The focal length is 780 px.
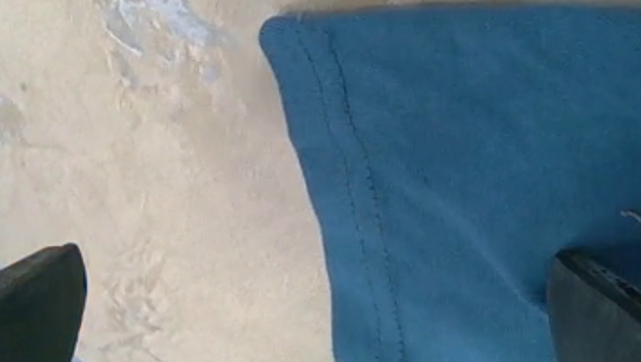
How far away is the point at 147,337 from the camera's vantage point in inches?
11.92

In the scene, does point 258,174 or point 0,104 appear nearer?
point 258,174

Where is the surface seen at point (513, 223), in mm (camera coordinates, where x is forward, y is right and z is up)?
(148, 37, -8)

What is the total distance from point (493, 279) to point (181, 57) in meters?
0.089

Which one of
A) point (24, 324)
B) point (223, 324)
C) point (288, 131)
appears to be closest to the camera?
point (24, 324)

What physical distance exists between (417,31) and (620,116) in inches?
1.50

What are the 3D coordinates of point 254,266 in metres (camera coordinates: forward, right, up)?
(0.224, -0.018, -0.024)

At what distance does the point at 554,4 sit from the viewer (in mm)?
120

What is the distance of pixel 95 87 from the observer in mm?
220

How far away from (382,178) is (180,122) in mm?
65

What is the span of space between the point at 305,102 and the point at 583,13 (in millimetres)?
67

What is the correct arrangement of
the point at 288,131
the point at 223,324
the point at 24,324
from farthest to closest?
the point at 223,324 > the point at 288,131 > the point at 24,324

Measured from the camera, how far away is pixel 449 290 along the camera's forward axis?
173mm

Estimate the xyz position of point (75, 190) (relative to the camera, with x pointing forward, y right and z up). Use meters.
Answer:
(0.266, -0.082, -0.003)

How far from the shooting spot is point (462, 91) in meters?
0.138

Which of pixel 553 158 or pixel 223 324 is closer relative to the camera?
pixel 553 158

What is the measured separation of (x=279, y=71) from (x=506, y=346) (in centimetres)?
7.8

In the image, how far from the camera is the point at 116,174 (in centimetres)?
24.1

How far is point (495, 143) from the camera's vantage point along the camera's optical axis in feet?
0.458

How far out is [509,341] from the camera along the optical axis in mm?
170

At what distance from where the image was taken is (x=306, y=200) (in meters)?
0.190

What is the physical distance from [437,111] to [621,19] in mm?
41

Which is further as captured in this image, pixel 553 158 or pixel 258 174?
pixel 258 174
